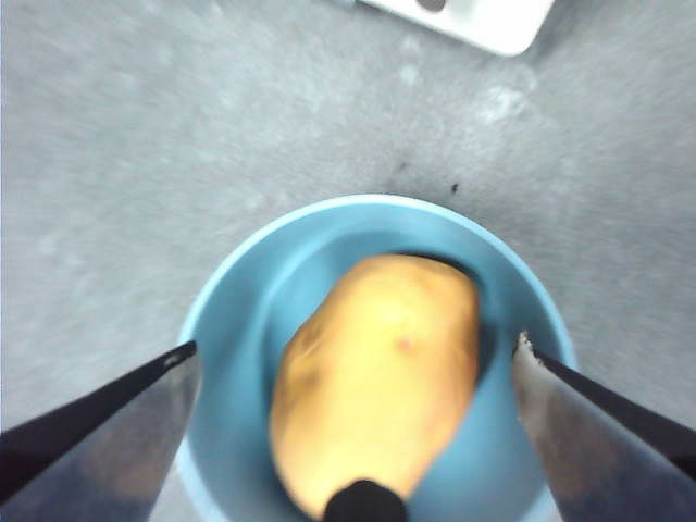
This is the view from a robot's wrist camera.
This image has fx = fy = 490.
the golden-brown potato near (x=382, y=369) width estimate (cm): 6
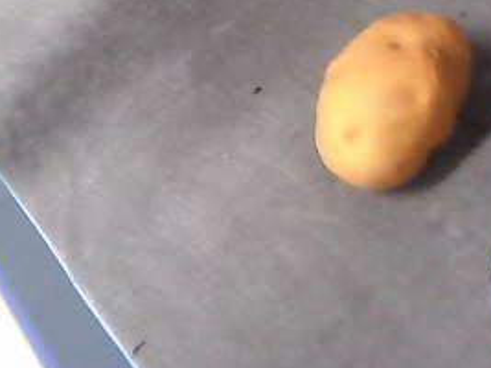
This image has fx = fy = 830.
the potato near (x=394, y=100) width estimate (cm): 7
